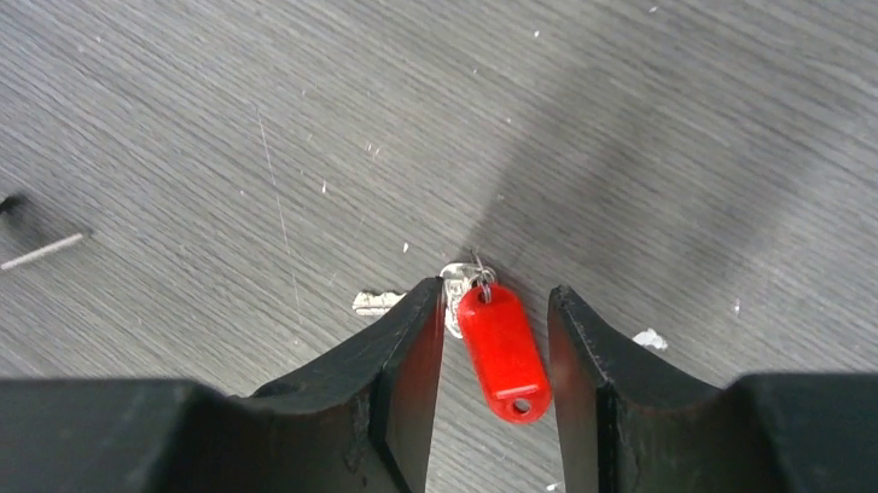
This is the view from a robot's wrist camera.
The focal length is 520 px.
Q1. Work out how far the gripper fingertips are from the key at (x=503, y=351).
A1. 0.9 inches

